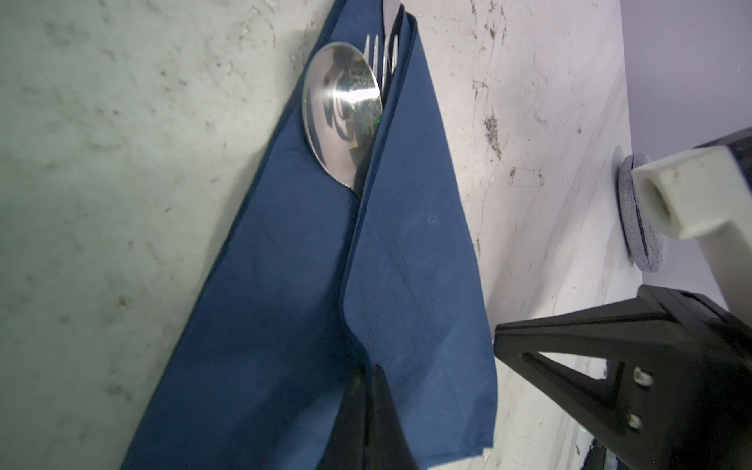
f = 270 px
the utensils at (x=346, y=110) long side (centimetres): 4.8
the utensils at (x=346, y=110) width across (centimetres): 3.2
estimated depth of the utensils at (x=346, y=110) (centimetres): 10.2
